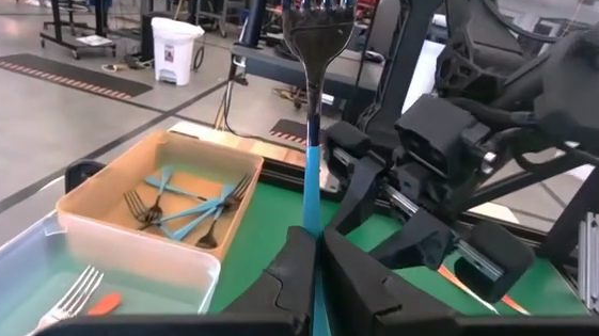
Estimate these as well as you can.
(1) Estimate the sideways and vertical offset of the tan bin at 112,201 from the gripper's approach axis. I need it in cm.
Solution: Left: 24.3 centimeters and down: 12.5 centimeters.
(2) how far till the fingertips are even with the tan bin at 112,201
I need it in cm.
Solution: 32.7 centimeters.
